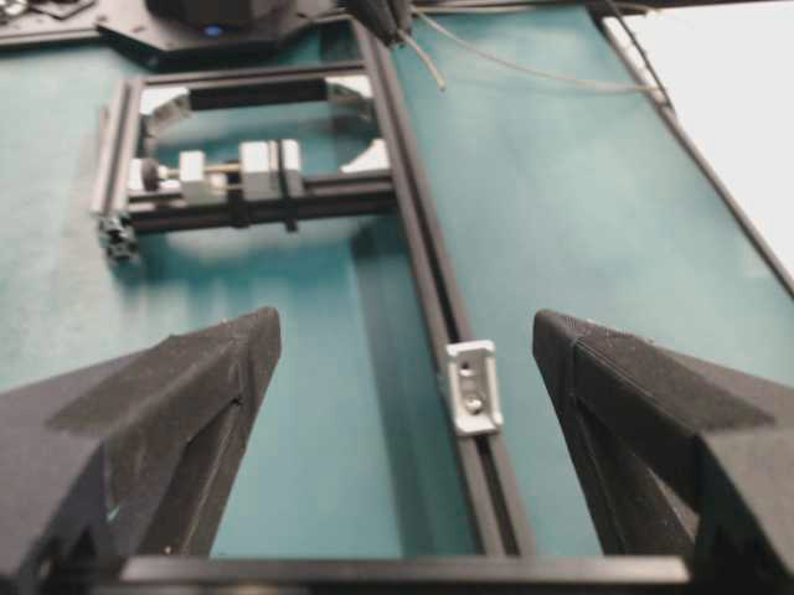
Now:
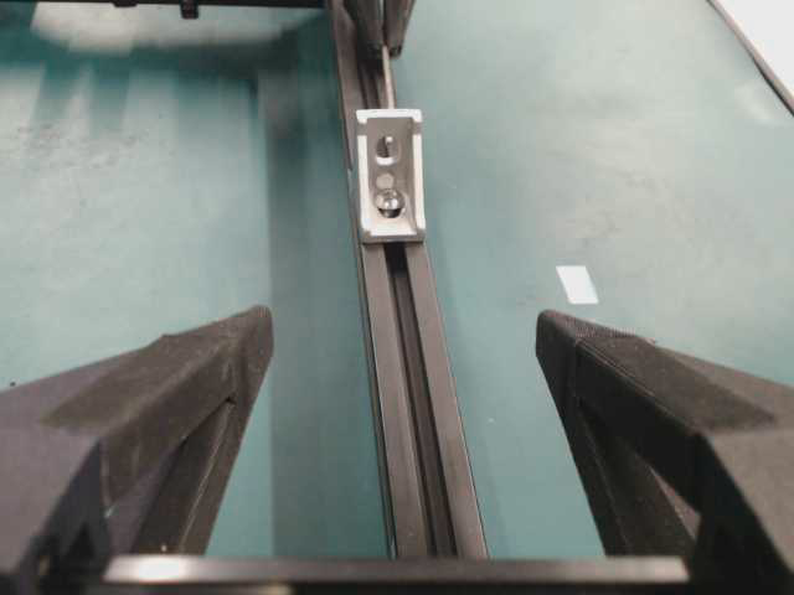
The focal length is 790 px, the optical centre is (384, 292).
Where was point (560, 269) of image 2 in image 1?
hidden
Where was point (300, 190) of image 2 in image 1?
[396, 373]
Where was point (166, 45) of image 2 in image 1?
[274, 252]
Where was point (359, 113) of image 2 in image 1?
[449, 347]
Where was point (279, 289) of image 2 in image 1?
[394, 459]
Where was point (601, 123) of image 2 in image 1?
[616, 289]
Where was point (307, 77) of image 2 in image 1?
[385, 270]
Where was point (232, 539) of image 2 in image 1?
out of view
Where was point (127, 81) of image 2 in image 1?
[251, 289]
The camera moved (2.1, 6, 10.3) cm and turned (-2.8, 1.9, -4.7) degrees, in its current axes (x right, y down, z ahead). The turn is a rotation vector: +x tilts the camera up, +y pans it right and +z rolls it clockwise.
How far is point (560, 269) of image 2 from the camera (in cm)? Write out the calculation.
Match in image 1: hidden, so can't triangulate
Depth ≈ 27.7 cm
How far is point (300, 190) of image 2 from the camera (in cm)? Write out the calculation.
Match in image 1: (396, 373)
Lens distortion: small
With the camera's turn undone = (396, 373) rotated by (2.8, -1.9, 4.7) degrees = (365, 334)
Parallax in y = 334 - 190 = 144 px
Pixels from centre = 334 - 292 = 42 px
Depth = (focal length · move down - pixels from centre · move ahead) / parallax = (790 · 6 - 42 · 10.3) / 144 = (4740 - 432.6) / 144 = 4307.4 / 144 = 29.9 cm
